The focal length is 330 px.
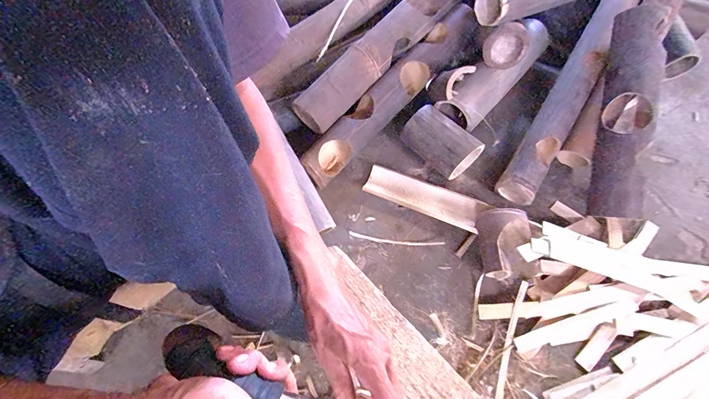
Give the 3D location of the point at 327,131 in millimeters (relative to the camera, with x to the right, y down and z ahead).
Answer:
(-50, -125, 610)

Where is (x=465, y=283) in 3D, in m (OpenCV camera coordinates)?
(0.179, 0.135, 0.536)

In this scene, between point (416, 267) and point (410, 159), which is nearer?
point (416, 267)

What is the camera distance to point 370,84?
2.030 ft

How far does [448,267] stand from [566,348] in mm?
194

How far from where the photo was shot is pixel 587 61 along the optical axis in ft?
2.163

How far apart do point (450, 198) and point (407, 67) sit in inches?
11.23

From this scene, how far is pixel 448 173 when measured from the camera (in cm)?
59.8

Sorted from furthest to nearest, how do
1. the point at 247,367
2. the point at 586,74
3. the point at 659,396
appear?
the point at 586,74 → the point at 659,396 → the point at 247,367

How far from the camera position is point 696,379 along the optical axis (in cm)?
45.0

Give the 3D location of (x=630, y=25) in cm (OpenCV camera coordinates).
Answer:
(47.3, -29.7, 57.1)

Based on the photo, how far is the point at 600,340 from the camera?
48.1 centimetres

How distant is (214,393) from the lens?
21.9 cm

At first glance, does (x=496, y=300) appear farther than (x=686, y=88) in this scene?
No

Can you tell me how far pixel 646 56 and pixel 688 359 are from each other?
463mm

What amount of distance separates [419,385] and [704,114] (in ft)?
2.495

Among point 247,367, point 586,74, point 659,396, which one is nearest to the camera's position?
point 247,367

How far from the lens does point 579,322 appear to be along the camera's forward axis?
1.602 ft

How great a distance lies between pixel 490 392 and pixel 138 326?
1.767 ft

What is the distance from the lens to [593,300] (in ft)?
1.621

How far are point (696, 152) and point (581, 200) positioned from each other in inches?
10.52

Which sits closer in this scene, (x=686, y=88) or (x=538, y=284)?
(x=538, y=284)

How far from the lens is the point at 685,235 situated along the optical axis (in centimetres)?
55.1
